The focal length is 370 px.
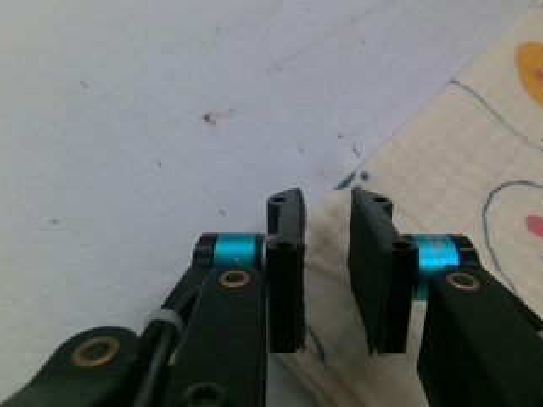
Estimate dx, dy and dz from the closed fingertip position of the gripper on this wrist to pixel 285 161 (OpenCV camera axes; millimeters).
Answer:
(-10, -23, 25)

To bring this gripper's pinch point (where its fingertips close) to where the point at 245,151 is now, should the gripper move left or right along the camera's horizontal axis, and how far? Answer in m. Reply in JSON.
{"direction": "left", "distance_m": 0.025}

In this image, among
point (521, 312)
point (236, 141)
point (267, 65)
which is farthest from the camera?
point (267, 65)

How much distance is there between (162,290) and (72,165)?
6.1cm

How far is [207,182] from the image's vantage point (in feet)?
0.437

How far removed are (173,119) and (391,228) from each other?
0.338 feet

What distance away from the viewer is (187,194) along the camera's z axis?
131mm

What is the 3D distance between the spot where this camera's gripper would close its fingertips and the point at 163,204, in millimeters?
55

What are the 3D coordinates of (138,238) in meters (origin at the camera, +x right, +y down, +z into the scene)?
(-0.043, 0.011, 0.122)

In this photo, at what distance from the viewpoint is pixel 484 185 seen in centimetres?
13.2

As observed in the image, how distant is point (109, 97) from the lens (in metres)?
0.156

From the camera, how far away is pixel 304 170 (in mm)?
136

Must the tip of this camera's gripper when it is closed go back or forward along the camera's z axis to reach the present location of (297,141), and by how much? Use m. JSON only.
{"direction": "forward", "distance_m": 0.031}

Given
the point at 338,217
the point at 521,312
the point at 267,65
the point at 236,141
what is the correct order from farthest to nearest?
the point at 267,65 > the point at 236,141 > the point at 338,217 > the point at 521,312

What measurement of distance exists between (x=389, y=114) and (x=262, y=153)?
57mm

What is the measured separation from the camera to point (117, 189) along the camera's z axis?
13.2 cm

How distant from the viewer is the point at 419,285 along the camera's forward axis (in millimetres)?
74

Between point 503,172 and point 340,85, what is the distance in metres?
0.075

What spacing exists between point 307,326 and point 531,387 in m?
0.054

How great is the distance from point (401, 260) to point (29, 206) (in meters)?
0.122

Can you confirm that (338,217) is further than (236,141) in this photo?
No

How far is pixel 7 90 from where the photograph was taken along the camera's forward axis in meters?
0.158

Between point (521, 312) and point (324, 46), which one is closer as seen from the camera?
point (521, 312)

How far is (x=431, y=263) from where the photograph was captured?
0.075 meters

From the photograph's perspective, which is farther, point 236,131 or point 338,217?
point 236,131

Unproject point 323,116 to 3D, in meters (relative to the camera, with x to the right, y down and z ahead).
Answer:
(0.021, -0.036, 0.150)

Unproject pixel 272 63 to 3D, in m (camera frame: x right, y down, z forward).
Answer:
(0.001, -0.064, 0.167)
